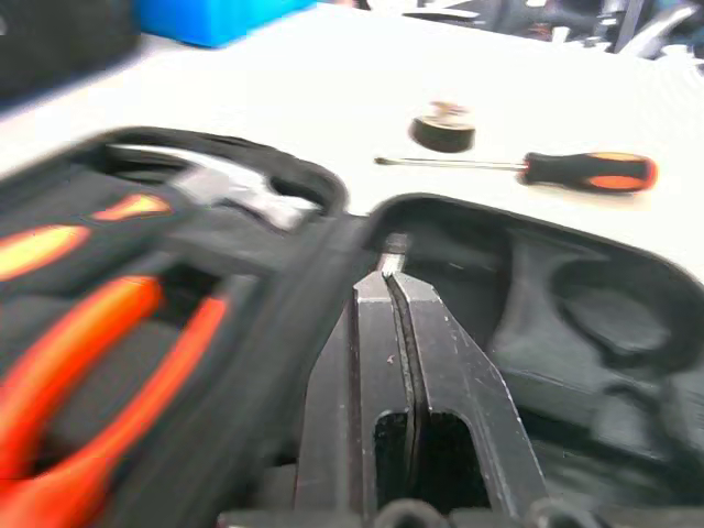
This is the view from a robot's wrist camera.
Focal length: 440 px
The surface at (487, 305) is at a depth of 0.174m.
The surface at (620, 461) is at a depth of 0.130m.
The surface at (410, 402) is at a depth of 0.059m.
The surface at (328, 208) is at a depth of 0.194m.
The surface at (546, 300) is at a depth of 0.159m.
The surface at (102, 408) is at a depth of 0.119m.
